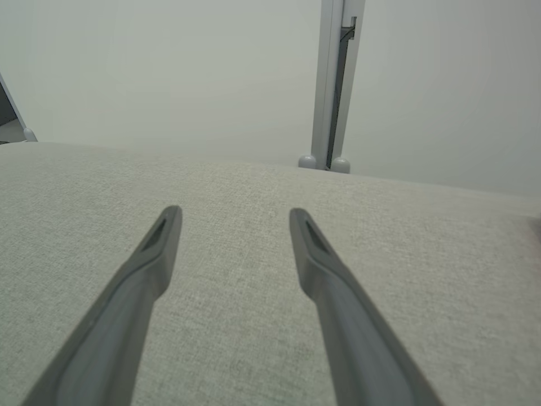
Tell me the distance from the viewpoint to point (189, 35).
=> 53.9 centimetres.
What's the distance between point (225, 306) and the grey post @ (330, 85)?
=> 48.5 centimetres.
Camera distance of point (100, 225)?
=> 23.3 centimetres.
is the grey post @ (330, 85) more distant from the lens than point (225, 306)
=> Yes.
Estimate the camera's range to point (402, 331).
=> 16.2 centimetres.
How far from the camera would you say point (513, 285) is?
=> 19.2 centimetres.
